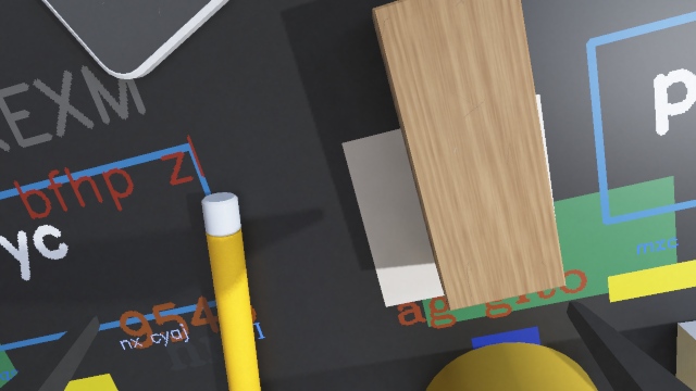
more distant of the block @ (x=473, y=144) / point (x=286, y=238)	Point (x=286, y=238)
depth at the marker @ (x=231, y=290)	0.179 meters
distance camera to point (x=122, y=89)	0.169 meters
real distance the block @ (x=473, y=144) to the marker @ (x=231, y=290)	0.109 meters
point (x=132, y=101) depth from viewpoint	0.170 meters
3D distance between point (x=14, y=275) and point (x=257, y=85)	0.140 meters
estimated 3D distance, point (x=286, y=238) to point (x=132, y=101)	0.079 meters
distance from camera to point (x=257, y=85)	0.166 meters
